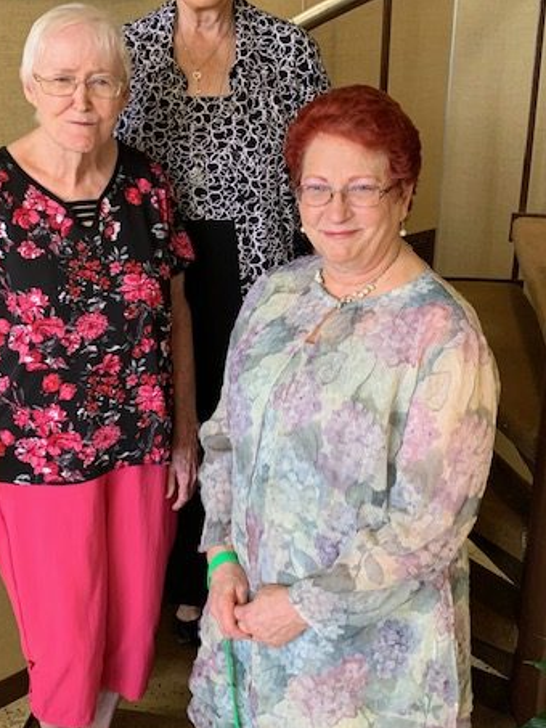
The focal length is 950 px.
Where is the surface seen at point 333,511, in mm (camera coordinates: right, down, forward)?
(89, 219, 1417)

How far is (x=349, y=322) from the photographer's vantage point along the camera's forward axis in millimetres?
1429

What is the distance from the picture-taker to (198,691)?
1.69 m

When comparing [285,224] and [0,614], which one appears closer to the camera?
[285,224]

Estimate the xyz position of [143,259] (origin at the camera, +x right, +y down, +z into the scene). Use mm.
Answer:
(-221, -178, 1612)

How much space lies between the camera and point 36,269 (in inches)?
60.0

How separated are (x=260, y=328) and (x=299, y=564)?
0.38 m

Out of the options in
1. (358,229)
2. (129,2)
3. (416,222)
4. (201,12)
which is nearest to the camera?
(358,229)

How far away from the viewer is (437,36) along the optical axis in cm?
353

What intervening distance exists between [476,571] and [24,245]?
1.24 metres

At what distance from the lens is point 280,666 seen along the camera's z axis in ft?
4.96

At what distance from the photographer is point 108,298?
1.58 m

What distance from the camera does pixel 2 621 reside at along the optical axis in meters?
2.49

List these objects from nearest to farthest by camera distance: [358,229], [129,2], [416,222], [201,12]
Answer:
[358,229] < [201,12] < [129,2] < [416,222]

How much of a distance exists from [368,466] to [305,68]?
91cm

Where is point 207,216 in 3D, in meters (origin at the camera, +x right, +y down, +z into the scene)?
(-0.13, -0.29, 1.86)

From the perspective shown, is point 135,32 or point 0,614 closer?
point 135,32

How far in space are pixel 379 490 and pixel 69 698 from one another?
0.80 meters

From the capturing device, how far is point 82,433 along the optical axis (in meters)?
1.62

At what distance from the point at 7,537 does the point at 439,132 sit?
255 centimetres

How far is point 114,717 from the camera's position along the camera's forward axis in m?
2.25

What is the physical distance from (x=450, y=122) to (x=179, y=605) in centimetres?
216

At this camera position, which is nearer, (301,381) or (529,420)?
(301,381)
